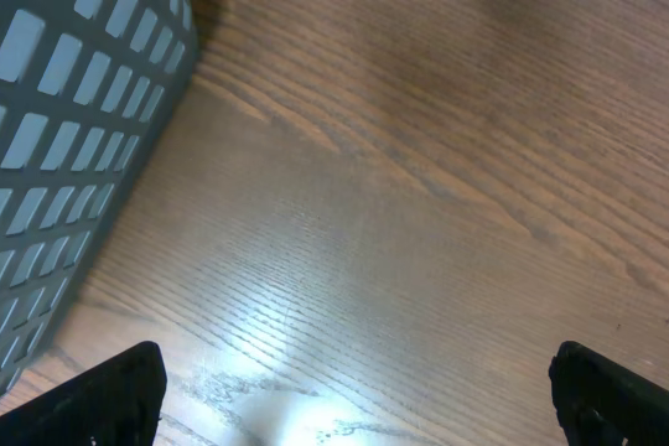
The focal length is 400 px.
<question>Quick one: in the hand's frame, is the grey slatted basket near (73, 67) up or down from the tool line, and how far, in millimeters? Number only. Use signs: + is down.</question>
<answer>-57</answer>
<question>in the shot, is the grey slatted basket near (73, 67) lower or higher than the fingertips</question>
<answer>higher</answer>
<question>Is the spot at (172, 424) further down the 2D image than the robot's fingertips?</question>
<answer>yes</answer>
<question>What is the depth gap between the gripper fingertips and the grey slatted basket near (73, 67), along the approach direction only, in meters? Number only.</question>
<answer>0.118</answer>
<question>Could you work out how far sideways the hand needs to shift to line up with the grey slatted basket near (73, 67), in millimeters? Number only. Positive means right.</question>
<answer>-124</answer>
